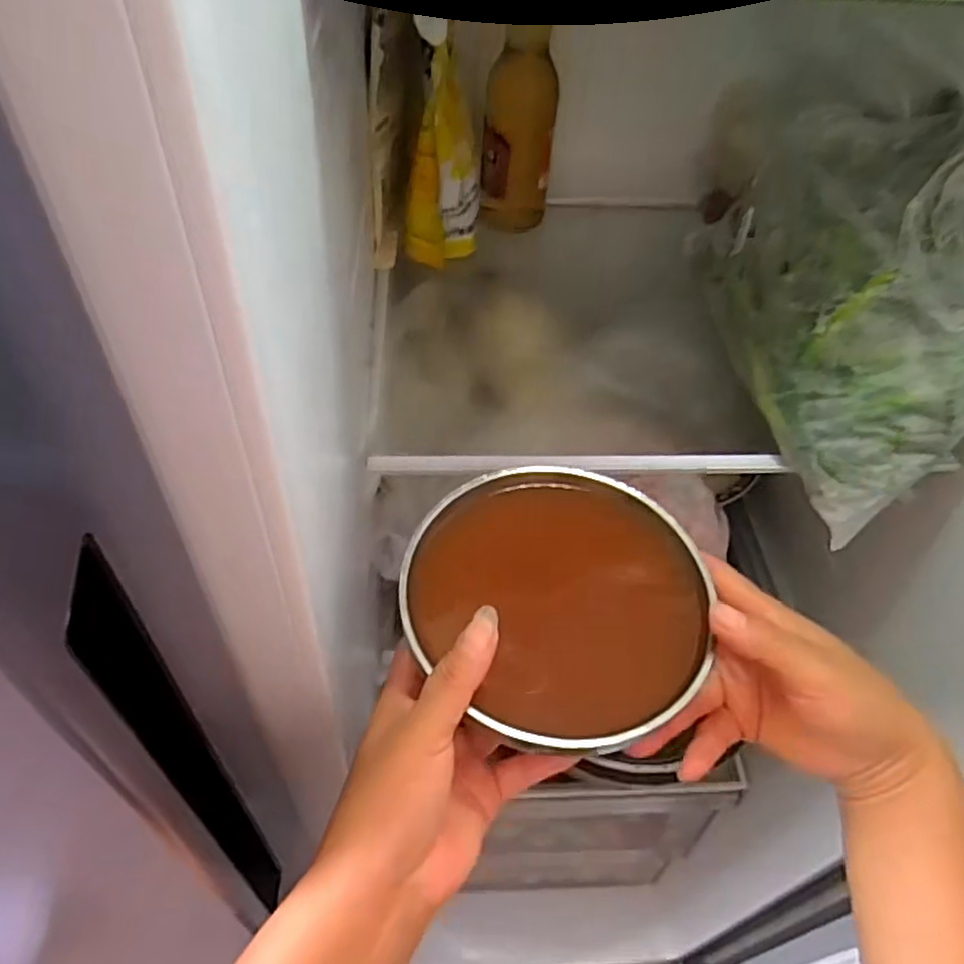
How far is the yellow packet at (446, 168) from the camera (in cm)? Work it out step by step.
Edge pixels: (446, 39), (426, 266)
True size ~ 18.0 cm
Apparent size = sqrt((446 - 426)**2 + (266 - 39)**2) = 228 px
Focal length ~ 730 px
Depth = focal length * true size / apparent size = 730 * 18.0 / 228 = 57.6 cm
